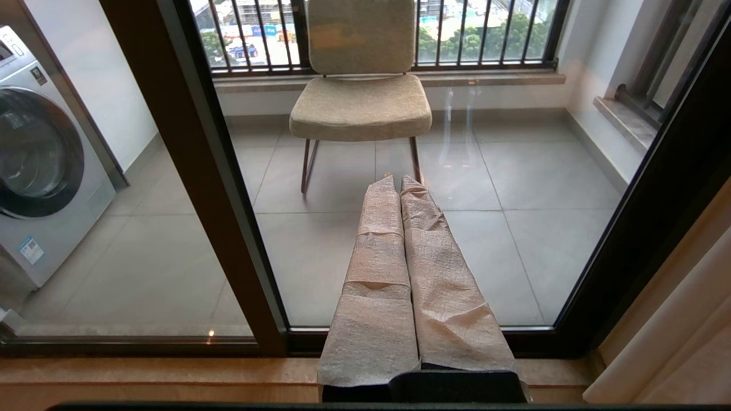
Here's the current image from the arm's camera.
camera-to-wooden sill at (142, 376) distance = 1209 millimetres
distance camera to the surface at (614, 244) = 819 millimetres
the surface at (212, 371) z-depth = 1212 millimetres
closer: the surface at (152, 392) or the surface at (223, 138) = The surface at (223, 138)
nearest to cam (the surface at (533, 315)|the surface at (581, 287)) = The surface at (581, 287)
